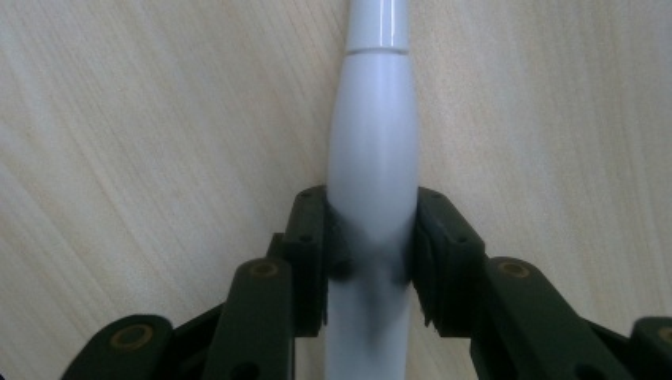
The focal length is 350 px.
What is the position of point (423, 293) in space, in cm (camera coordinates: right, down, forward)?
(2.2, 2.5, 8.3)

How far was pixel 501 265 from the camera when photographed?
7.1 cm

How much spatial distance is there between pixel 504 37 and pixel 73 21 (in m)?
0.120

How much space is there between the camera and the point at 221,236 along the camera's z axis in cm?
11.2

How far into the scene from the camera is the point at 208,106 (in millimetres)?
101

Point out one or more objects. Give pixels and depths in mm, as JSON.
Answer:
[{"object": "electric toothbrush", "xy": [373, 159], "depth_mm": 78}]

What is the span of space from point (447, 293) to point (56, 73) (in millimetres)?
121

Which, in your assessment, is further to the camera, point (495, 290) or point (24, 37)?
point (24, 37)

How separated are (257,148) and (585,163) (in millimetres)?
102

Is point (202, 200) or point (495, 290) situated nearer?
point (495, 290)

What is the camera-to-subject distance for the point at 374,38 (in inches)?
2.95

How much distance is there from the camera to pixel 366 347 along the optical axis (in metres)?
0.089

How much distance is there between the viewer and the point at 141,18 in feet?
0.309

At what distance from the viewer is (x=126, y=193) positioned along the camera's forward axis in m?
0.108

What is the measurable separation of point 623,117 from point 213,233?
13.2 centimetres

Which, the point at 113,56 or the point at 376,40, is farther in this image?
the point at 113,56

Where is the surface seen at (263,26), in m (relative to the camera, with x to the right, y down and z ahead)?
(-0.020, -0.046, 0.095)

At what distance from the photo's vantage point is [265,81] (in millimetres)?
99
